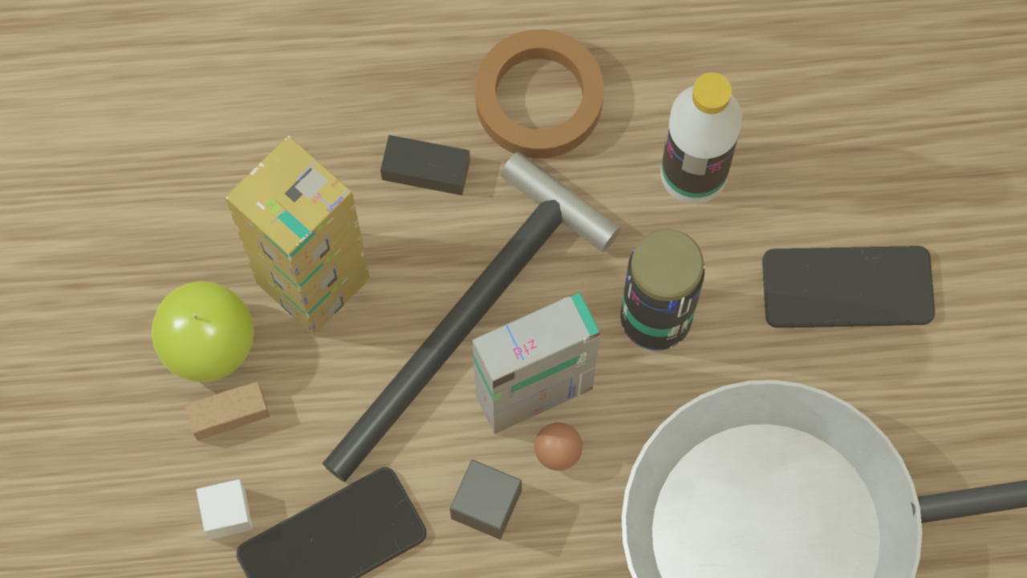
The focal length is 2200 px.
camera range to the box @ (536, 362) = 1.67 m
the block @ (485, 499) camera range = 1.77 m
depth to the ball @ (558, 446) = 1.79 m
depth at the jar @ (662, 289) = 1.71 m
